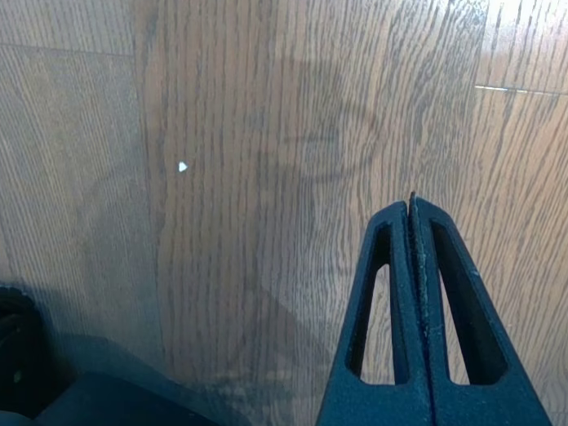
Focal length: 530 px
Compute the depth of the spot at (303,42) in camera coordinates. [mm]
396 millimeters
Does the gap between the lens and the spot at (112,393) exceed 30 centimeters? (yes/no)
yes
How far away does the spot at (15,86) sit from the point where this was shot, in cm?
44.2 centimeters
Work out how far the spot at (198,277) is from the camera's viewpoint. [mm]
489 millimeters
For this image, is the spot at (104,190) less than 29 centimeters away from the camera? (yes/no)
no
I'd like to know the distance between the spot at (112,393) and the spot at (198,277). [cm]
12.1 centimeters
